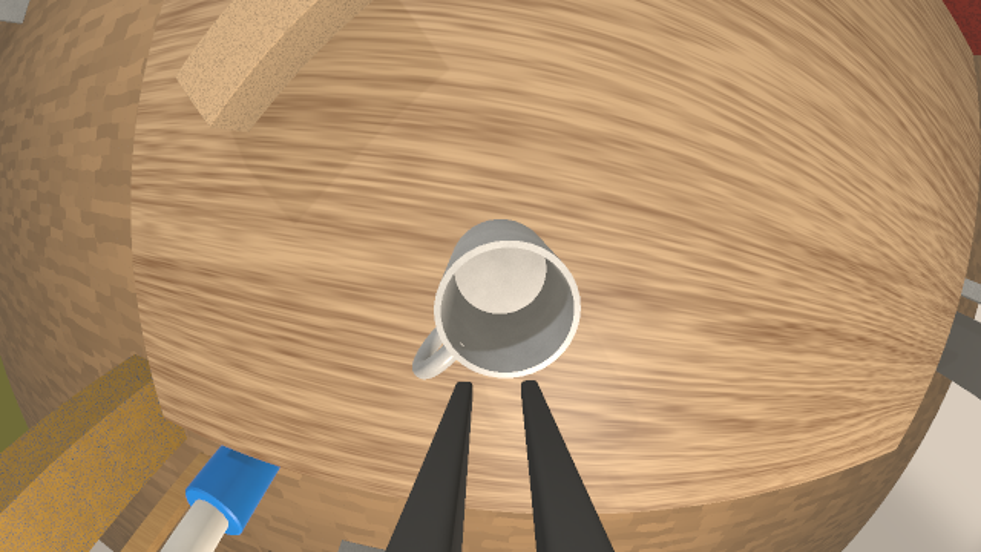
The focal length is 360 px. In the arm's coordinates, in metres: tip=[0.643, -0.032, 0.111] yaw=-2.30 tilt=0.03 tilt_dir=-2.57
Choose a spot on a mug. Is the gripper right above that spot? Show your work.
Mug: pixel (500, 305)
Where the gripper would land: (492, 316)
Gap right in the picture ≈ 0.005 m
Gap up in the picture ≈ 0.009 m
Picture right, in the arm's axes = (cos(yaw), sin(yaw)) = (cos(-2.30), sin(-2.30)) = (-0.666, -0.746)
Picture up, in the arm's axes = (-sin(yaw), cos(yaw)) = (0.746, -0.666)
Move = gap right × picture right + gap up × picture up = 0.005 × (-0.666, -0.746) + 0.009 × (0.746, -0.666) = (0.003, -0.010) m
Target = tip + move = (0.643, -0.032) + (0.003, -0.010) = (0.646, -0.042) m
Distance to move = √(0.003² + (-0.010)²) = 0.010 m
Lined up (within 0.02 m)? 0.010 < 0.02, so yes
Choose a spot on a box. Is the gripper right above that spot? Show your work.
Box: pixel (258, 55)
Where the gripper would land: (492, 316)
Gap right in the picture ≈ -0.132 m
Gap up in the picture ≈ 0.177 m
Picture right, in the arm's axes = (cos(yaw), sin(yaw)) = (cos(-2.30), sin(-2.30)) = (-0.666, -0.746)
Picture up, in the arm's axes = (-sin(yaw), cos(yaw)) = (0.746, -0.666)
Move = gap right × picture right + gap up × picture up = -0.132 × (-0.666, -0.746) + 0.177 × (0.746, -0.666) = (0.220, -0.019) m
Target = tip + move = (0.643, -0.032) + (0.220, -0.019) = (0.863, -0.051) m
Distance to move = √(0.220² + (-0.019)²) = 0.221 m
Lined up (within 0.02 m)? 0.221 ≥ 0.02, so no
